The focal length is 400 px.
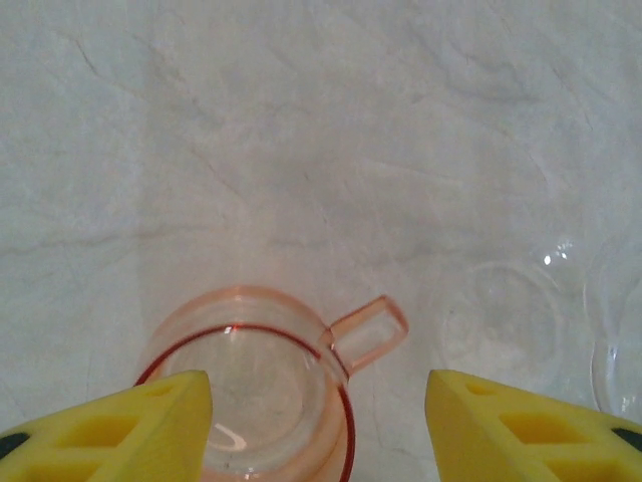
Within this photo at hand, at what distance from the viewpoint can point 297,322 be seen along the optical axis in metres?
0.215

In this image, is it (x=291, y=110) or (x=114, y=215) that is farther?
(x=291, y=110)

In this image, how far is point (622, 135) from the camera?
26.6cm

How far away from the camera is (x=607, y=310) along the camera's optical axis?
0.245 m

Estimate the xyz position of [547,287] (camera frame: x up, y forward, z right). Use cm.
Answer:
(-2.8, 24.1, 14.3)

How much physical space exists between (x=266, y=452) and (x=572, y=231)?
227mm

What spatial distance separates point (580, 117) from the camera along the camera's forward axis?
0.263 meters

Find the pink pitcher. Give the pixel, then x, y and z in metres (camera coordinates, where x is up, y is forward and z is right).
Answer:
(251, 377), at (-0.071, 0.207, -0.034)

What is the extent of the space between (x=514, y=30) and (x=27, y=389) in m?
0.358

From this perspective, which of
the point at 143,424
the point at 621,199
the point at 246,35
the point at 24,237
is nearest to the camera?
the point at 143,424

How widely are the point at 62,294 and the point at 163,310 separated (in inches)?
1.98

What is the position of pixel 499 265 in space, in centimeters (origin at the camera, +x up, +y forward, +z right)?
(-1.4, 23.8, 11.2)

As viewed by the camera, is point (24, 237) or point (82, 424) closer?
point (82, 424)

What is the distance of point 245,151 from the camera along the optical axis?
0.224 m

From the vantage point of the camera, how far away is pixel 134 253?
207 millimetres

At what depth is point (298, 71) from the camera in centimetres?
23.6

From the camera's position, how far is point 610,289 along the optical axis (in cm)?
24.8

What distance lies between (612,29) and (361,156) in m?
0.213
